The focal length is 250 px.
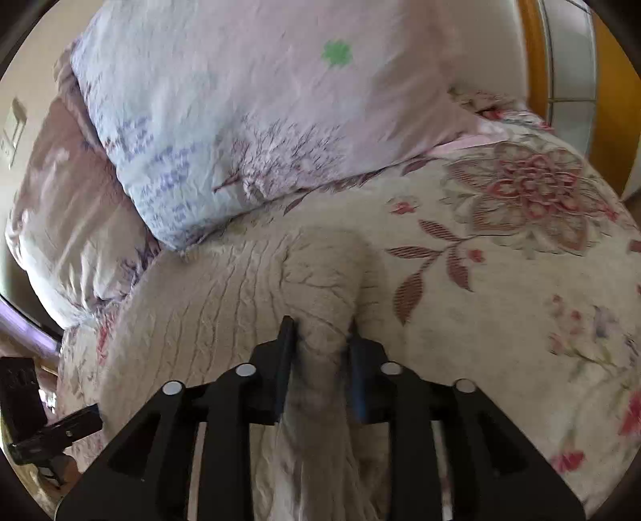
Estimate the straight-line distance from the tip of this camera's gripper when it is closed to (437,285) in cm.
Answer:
8.7

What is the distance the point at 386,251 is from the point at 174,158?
0.22 meters

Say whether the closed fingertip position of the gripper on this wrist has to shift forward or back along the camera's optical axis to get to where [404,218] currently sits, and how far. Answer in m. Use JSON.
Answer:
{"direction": "forward", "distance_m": 0.071}

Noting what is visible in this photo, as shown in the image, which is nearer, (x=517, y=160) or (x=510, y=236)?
(x=510, y=236)

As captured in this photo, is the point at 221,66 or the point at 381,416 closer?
the point at 381,416

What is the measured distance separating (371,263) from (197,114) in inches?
7.90

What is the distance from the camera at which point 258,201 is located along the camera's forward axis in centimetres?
26.6

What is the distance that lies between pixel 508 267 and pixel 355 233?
12.9cm

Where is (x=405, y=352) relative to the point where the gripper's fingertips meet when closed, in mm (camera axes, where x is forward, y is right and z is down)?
(11, 52, 21)

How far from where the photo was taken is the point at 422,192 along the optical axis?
0.679 feet

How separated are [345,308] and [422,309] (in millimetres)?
62

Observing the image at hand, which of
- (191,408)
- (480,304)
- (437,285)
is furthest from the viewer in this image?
(437,285)

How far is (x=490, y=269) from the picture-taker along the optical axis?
5.72 inches

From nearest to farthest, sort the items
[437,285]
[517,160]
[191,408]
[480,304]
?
[191,408]
[480,304]
[437,285]
[517,160]

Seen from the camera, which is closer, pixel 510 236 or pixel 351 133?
pixel 510 236

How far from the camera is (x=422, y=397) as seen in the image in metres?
0.06

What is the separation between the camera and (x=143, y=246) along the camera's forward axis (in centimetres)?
30.0

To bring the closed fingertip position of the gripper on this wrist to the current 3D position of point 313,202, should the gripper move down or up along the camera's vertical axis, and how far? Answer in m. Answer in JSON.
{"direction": "up", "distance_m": 0.097}

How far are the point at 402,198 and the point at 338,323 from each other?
0.482 feet

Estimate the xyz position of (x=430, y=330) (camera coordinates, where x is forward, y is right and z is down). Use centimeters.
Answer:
(14.2, 7.0, 4.4)

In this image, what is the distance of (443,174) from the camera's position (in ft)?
0.69

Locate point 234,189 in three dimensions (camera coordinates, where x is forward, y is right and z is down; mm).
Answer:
(242, -90, -75)

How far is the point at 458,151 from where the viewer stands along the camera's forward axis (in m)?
0.22

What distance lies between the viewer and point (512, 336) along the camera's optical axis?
0.12m

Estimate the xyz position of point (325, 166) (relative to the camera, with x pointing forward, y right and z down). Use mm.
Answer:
(227, 5, -91)

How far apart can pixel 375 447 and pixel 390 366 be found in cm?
6.9

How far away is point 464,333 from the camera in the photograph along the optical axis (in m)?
0.13
